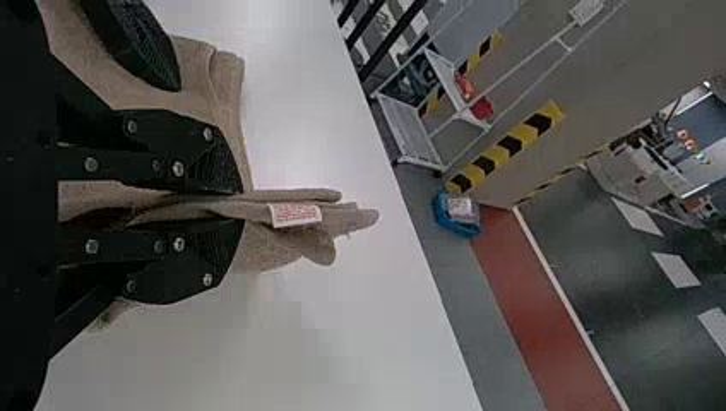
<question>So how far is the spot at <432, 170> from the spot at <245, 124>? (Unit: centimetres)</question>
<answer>210.9 centimetres</answer>
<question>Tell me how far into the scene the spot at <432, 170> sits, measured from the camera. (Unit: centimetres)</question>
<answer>246.5 centimetres</answer>
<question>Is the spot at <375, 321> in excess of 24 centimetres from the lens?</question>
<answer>Yes</answer>
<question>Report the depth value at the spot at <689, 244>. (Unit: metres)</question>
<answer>8.328 metres</answer>
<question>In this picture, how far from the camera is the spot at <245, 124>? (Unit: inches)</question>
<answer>17.2 inches</answer>
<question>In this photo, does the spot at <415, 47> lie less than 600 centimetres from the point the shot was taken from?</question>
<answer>Yes</answer>
